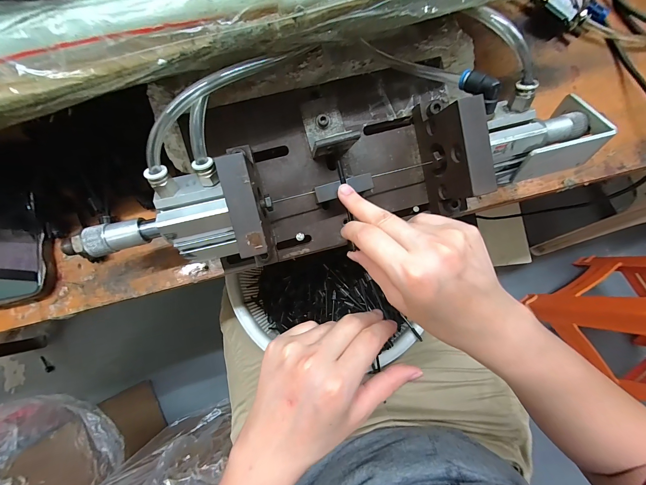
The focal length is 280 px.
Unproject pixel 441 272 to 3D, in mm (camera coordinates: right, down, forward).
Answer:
(70, 18, 165)

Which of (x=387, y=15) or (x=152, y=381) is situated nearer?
(x=387, y=15)

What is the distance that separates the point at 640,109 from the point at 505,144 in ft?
0.90

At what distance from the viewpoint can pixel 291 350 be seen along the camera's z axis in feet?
0.62

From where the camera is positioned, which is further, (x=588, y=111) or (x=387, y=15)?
(x=588, y=111)

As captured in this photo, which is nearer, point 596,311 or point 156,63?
point 156,63

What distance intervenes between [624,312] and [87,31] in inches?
43.97

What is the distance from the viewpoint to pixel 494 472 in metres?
0.27

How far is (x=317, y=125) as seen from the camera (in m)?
0.25

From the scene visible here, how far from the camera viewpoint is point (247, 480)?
0.590ft

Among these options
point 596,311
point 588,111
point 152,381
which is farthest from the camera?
point 152,381

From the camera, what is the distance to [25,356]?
36.53 inches

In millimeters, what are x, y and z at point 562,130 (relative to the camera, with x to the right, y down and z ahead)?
(205, -96, 237)

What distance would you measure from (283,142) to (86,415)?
2.482ft

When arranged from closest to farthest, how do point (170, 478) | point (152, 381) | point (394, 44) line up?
point (394, 44)
point (170, 478)
point (152, 381)

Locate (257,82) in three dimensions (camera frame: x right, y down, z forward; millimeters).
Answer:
(-61, -150, 259)

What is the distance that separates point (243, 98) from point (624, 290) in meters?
1.39

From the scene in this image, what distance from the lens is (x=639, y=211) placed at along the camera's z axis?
2.515ft

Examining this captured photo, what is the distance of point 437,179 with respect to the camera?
0.25m

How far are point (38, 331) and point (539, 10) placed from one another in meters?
1.48

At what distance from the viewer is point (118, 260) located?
0.28m

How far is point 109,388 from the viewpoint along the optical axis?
88.0 cm

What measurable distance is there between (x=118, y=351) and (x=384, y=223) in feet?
3.56
